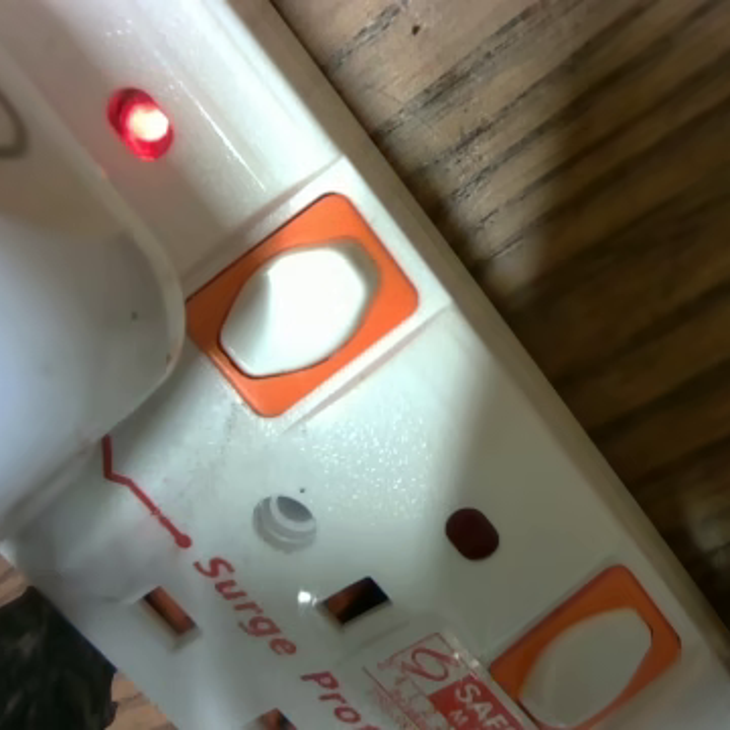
To point right at the small red light, the image-frame shift for the gripper is up.
Compared with the fingertips, the small red light sits off to the side by 30 mm to the left.
From where the picture was taken, the small red light is about 64 mm away.
